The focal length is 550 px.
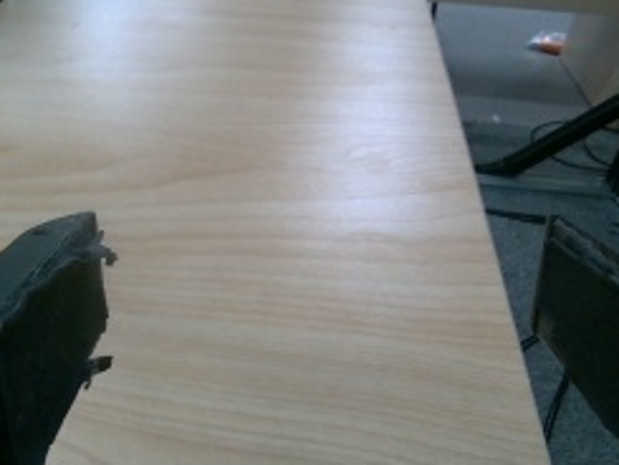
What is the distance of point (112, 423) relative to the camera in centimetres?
13.6

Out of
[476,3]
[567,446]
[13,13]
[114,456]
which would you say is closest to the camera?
[114,456]

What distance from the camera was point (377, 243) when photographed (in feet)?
0.639

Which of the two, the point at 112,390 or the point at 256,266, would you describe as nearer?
the point at 112,390

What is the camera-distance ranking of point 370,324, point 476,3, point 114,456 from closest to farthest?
point 114,456 → point 370,324 → point 476,3

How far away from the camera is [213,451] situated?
0.132 metres

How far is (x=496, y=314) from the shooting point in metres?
0.173

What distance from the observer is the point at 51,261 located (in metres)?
0.076

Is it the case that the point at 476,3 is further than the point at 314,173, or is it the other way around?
the point at 476,3

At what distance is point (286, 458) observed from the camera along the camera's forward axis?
13.2 centimetres

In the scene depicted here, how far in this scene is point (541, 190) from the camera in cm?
133.1

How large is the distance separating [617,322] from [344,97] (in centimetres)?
22.2

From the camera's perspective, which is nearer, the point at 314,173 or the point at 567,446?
the point at 314,173

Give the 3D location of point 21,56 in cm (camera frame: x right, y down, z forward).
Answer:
(-16.7, -10.2, 30.4)

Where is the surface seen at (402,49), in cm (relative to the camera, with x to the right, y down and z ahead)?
(5.7, -11.3, 33.8)

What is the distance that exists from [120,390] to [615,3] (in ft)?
5.583

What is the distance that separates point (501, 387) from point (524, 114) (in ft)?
5.425

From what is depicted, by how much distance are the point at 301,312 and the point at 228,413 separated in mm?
40

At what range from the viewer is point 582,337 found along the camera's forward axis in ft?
0.278

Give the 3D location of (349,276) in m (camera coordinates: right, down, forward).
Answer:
(0.013, 0.014, 0.181)

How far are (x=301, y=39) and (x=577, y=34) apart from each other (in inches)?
72.49

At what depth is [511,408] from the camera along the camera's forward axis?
147 mm

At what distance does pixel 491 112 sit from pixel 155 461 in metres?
1.676
